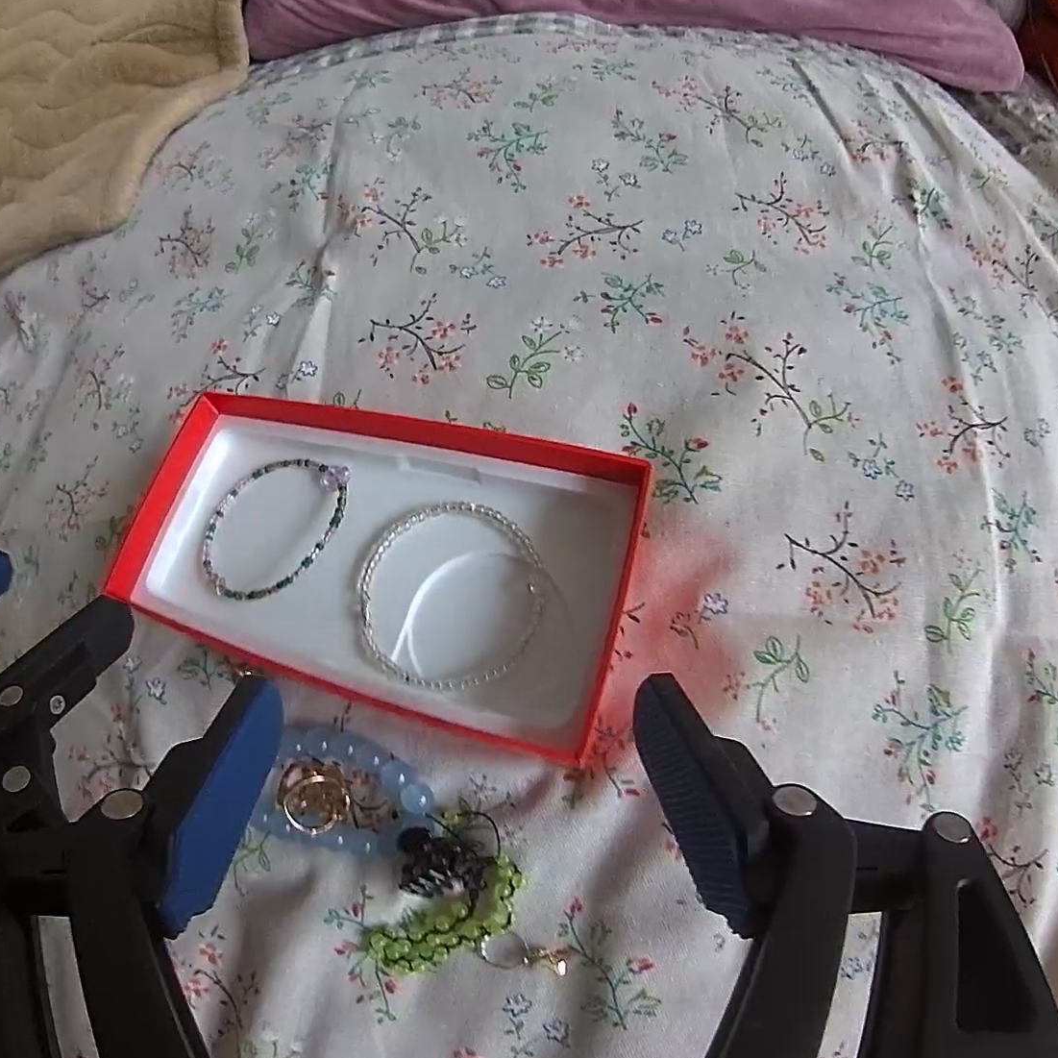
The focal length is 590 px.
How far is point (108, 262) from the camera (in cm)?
37.0
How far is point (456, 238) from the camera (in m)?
0.30
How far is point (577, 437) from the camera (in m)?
0.24
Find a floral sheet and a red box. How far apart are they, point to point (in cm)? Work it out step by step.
Floral sheet: pixel (924, 403), depth ≈ 20.5 cm
Red box: pixel (215, 407), depth ≈ 23.2 cm
Difference in the image plane ≈ 31.7 cm
Depth difference = 23.2 - 20.5 = 2.7 cm
Straight-line distance = sqrt(difference in the image plane^2 + depth difference^2) = sqrt(31.7^2 + 2.7^2) = 31.8 cm
